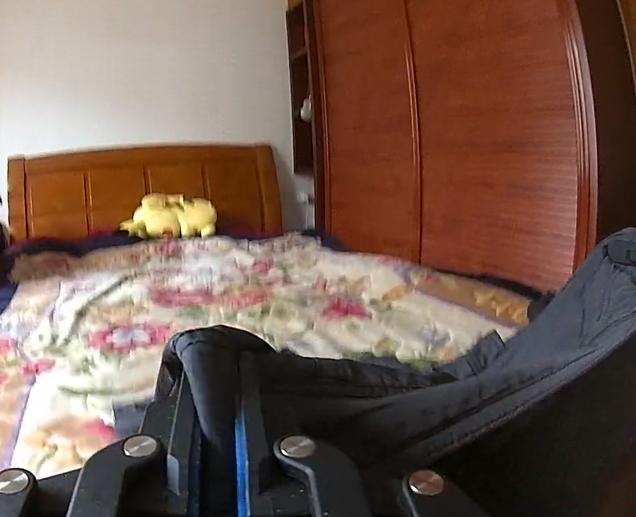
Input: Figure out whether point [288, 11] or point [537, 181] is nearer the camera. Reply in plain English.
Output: Point [537, 181] is closer to the camera.
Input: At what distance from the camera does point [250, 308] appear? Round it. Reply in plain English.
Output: The depth is 1.1 metres.
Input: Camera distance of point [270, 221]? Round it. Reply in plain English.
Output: 2.3 metres or so.
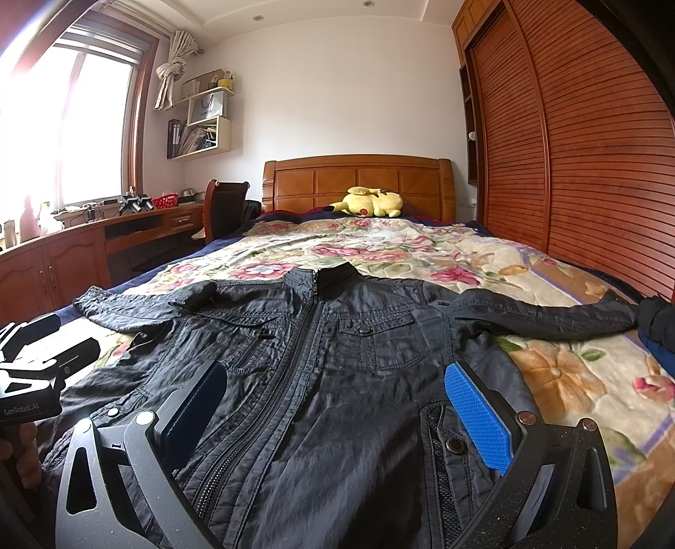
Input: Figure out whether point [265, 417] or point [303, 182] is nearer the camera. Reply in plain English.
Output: Point [265, 417] is closer to the camera.
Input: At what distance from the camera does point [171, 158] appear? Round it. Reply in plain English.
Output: The depth is 1.7 metres.
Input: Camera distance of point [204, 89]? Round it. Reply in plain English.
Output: 1.6 metres or so.
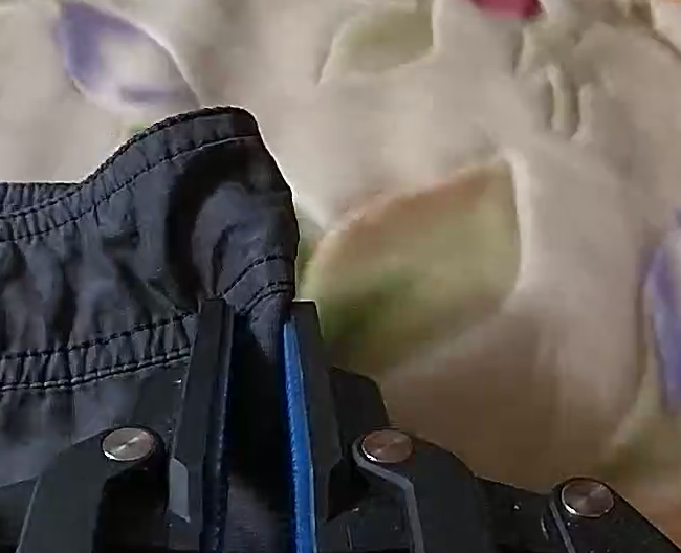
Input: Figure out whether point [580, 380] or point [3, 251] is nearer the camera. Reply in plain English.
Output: Point [3, 251] is closer to the camera.
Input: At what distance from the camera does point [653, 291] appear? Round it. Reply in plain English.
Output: The depth is 0.2 metres.
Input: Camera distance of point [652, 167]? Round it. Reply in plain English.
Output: 0.3 metres or so.
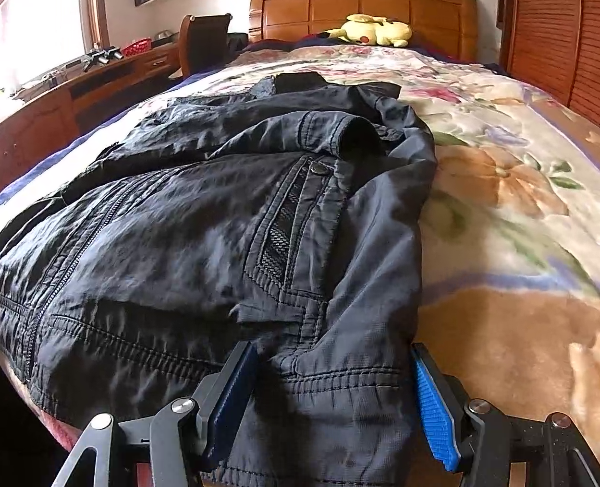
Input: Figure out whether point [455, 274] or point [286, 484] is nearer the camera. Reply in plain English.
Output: Point [286, 484] is closer to the camera.
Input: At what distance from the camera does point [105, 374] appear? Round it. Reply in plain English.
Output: The depth is 0.1 metres.
